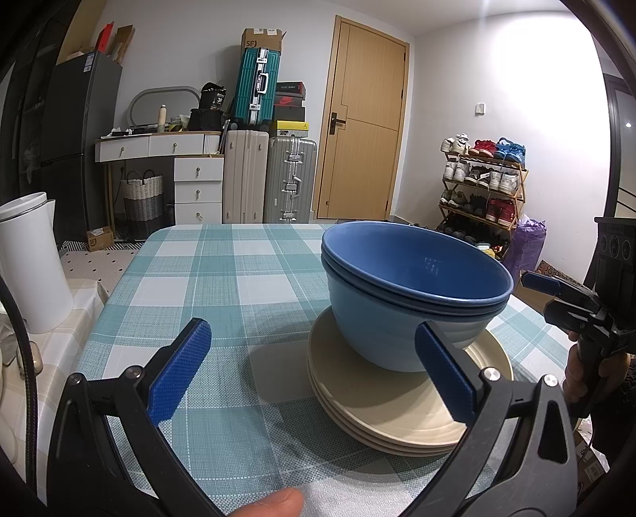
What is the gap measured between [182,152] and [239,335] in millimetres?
1845

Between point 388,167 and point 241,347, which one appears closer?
point 241,347

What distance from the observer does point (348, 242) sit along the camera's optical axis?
0.874ft

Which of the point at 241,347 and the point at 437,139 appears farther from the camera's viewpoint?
the point at 437,139

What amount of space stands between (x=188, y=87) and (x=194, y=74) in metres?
0.162

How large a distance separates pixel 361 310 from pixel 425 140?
2.995 metres

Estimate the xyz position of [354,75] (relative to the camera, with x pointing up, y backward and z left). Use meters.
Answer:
(2.085, -2.208, -0.434)

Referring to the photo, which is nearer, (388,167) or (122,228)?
(122,228)

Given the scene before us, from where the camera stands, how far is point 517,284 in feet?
3.594

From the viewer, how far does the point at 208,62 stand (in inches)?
65.52

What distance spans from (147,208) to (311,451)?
2099 mm

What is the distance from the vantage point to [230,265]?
0.471 m

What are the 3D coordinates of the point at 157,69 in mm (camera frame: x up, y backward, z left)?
(1903, -1489, 1627)

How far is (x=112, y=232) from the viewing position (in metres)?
1.501

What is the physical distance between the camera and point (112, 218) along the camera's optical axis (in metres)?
1.606

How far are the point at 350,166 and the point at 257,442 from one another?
9.500 ft

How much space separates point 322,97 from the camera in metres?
2.249

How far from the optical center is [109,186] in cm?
148.2

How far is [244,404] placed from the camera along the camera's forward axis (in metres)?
0.205

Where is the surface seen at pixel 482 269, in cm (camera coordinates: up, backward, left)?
(-1.4, -22.9, -18.5)

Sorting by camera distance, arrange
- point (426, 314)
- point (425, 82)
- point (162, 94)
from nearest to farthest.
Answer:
point (426, 314) < point (162, 94) < point (425, 82)

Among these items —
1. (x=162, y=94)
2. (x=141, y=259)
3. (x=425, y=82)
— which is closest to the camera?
(x=141, y=259)

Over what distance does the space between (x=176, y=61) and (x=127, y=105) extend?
2.239 ft
